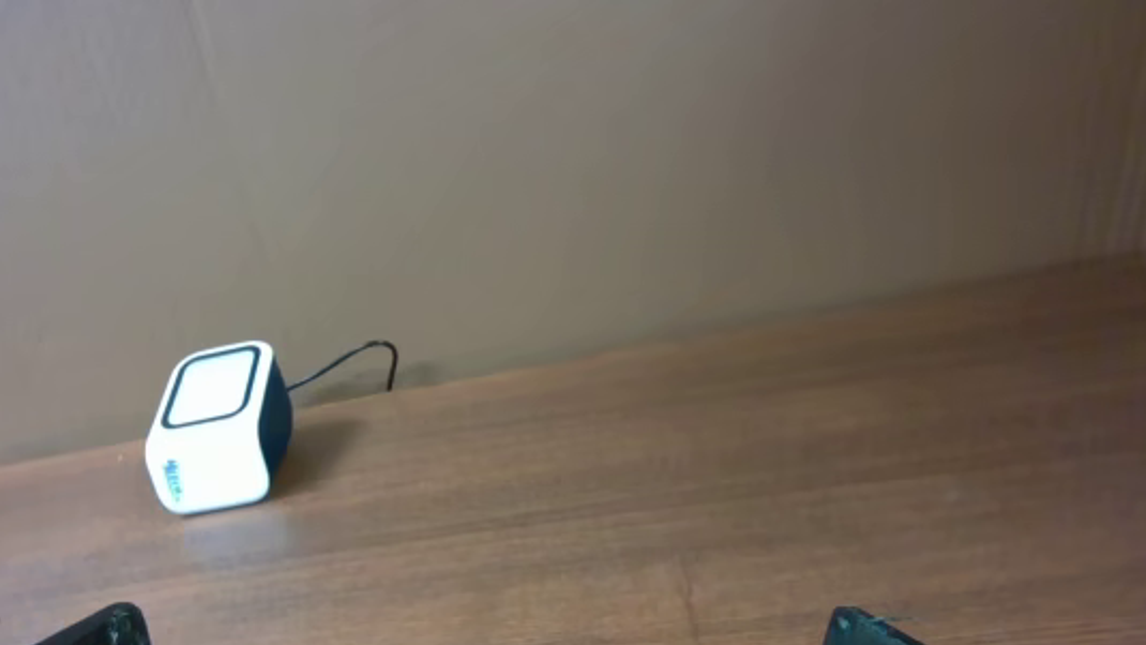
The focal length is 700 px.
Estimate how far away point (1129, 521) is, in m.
0.325
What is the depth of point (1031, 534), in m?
0.331
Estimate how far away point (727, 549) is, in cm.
36.8
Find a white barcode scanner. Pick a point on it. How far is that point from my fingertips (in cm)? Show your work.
Where the fingertips would meet: pixel (484, 639), depth ≈ 9.5 cm
White barcode scanner: pixel (223, 421), depth ≈ 50.8 cm
Forward = object depth - fingertip depth = 50.8 - 9.5 = 41.3 cm
Right of the fingertips ≈ -19.2 cm
Down from the fingertips ≈ -0.7 cm
Total distance = √(forward² + right² + down²) = √(41.3² + (-19.2)² + (-0.7)²) = 45.6 cm
